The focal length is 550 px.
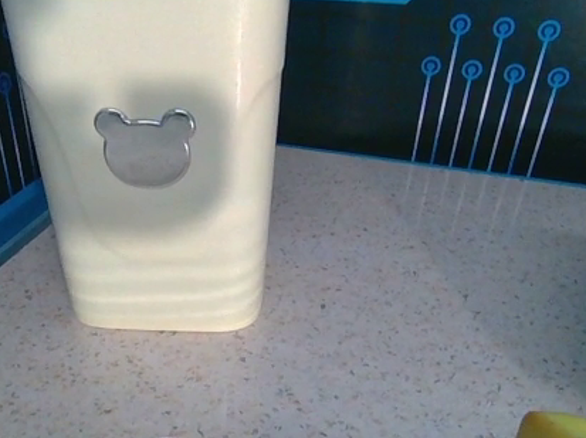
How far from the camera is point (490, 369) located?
315 mm

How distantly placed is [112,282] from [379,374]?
0.155 meters

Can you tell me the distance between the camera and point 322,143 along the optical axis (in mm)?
603

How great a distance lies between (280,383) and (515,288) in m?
0.185

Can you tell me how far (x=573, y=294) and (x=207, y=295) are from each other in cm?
24.4

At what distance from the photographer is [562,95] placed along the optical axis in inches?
20.99

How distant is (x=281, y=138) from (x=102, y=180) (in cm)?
36.0

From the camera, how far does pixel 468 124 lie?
22.12 inches

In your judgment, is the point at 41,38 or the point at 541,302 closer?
the point at 41,38

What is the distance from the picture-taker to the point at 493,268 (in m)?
0.404

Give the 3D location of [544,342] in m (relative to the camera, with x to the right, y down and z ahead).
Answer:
(0.147, 0.073, 0.339)

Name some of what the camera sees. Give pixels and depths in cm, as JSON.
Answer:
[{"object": "holder", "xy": [152, 141], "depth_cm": 25.6}]

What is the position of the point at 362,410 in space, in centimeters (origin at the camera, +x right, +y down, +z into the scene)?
(3.5, 9.7, 28.1)

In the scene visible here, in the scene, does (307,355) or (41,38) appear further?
(307,355)

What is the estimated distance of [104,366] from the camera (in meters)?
0.291

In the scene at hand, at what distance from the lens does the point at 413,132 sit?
1.891 feet

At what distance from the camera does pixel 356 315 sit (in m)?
0.347

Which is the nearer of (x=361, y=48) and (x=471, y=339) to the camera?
(x=471, y=339)
